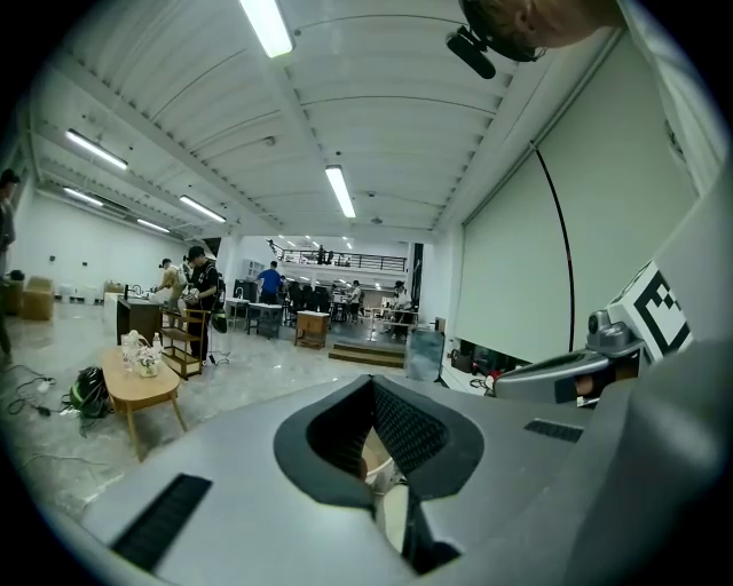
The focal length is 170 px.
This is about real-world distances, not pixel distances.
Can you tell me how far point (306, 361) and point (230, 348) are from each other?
137.5 cm

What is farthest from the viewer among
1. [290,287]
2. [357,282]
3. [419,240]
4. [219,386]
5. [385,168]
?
[357,282]

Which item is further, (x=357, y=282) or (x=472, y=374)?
(x=357, y=282)

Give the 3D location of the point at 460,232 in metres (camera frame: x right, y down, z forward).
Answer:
(1.484, -0.934, 2.484)

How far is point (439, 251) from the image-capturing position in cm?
320.0

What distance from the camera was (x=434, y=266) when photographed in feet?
11.188

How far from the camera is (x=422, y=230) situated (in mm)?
3591

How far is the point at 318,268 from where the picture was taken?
4.785 m

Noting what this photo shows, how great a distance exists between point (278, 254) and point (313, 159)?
362.5 centimetres

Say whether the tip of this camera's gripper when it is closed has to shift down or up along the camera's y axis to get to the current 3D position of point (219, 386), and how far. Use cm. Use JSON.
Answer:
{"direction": "down", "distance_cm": 95.4}

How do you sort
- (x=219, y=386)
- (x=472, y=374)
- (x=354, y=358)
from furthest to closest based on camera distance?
(x=354, y=358), (x=472, y=374), (x=219, y=386)

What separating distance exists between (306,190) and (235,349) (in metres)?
2.953

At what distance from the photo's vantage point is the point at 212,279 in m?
1.749

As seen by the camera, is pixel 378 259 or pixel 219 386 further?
pixel 378 259

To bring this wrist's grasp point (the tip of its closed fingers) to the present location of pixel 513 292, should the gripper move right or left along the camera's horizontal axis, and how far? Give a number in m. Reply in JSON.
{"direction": "right", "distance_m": 1.342}

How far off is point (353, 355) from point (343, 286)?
224.9 cm

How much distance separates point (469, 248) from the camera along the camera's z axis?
2282 millimetres

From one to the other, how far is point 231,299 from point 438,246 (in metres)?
4.933

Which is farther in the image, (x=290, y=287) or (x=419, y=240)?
(x=290, y=287)

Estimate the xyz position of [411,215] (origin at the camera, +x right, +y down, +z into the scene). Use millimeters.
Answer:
(837, -1440, 3074)

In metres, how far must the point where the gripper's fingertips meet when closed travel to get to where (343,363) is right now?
3.013

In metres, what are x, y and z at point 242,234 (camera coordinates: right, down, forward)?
(-3.485, -1.605, 4.083)

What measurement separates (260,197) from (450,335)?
403.2 centimetres

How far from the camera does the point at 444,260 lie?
2804 mm

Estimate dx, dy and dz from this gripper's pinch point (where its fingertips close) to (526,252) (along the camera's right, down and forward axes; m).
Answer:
(1.371, -0.395, 1.066)

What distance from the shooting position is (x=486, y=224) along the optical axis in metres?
1.831

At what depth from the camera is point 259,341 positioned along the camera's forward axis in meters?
3.233
